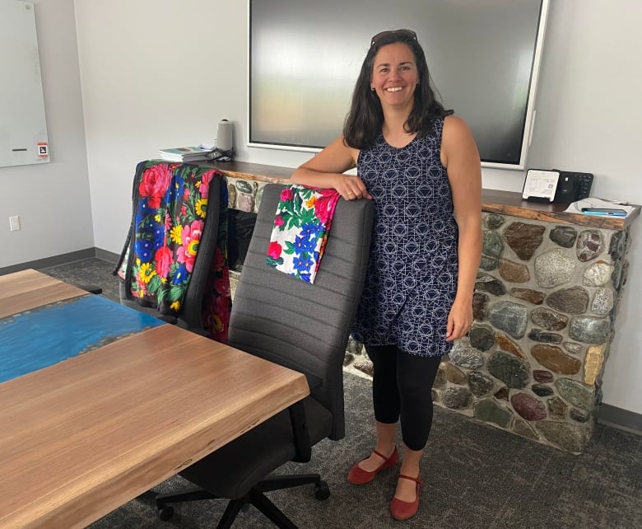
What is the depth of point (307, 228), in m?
1.625
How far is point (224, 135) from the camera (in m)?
3.342
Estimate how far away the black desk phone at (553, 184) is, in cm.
225.6
